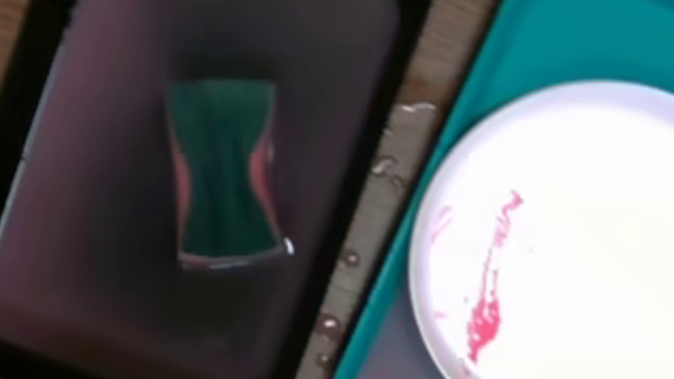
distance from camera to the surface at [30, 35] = 35.5 centimetres
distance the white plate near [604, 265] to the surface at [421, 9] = 16.6 centimetres
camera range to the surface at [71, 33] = 37.2 centimetres
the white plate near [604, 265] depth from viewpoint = 38.9 centimetres
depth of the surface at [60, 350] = 35.8 centimetres
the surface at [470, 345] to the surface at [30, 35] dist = 28.6 centimetres
